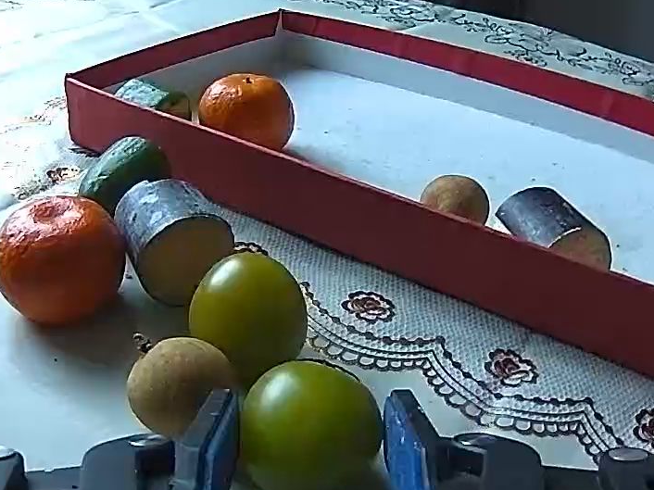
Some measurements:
If the green oval fruit at (x=308, y=421) shifted slightly left in the frame, would the horizontal distance between the green oval fruit at (x=308, y=421) and the small brown round fruit at (x=175, y=376) shrink?
[A] no [B] yes
-> B
Is this statement true or false: the green oval fruit at (x=308, y=421) is not to the right of the small brown round fruit at (x=175, y=376)?
[A] true [B] false
-> B
